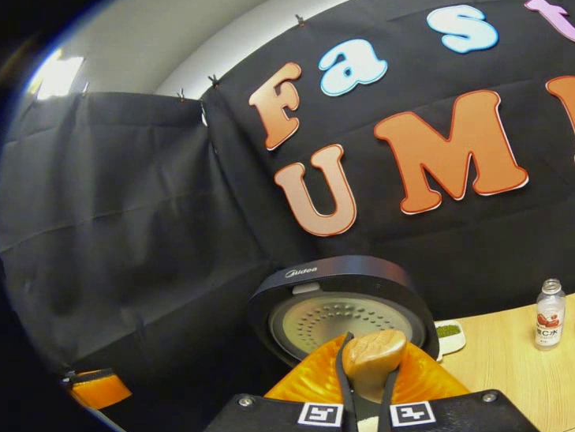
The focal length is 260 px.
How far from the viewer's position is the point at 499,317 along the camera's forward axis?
0.465m

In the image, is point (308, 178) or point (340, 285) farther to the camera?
point (308, 178)

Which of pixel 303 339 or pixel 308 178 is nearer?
pixel 303 339

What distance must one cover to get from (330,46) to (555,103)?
2.508 ft

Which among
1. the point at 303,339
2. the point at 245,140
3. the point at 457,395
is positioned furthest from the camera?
the point at 245,140

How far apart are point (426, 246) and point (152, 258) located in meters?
0.872

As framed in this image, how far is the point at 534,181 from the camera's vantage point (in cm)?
40.7

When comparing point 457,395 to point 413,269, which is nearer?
point 457,395

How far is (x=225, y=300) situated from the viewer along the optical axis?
858 mm

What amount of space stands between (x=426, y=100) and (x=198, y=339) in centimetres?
107.9

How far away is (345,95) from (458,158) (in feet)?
1.360

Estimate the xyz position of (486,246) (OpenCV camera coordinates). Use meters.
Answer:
(0.529, 0.094, 0.524)

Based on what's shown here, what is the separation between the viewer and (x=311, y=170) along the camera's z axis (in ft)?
2.744

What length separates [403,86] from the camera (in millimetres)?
583

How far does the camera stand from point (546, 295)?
0.258m

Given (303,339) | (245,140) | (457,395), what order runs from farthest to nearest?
(245,140) → (303,339) → (457,395)

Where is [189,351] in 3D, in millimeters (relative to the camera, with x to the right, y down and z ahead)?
(-362, 477, 677)

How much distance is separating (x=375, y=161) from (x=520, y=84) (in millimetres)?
515

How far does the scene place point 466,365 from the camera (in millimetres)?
370

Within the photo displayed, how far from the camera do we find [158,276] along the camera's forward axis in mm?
744

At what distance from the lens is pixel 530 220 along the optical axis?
1.410 feet

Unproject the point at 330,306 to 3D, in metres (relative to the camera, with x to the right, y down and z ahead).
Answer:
(0.042, 0.109, 0.251)

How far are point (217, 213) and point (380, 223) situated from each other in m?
0.643
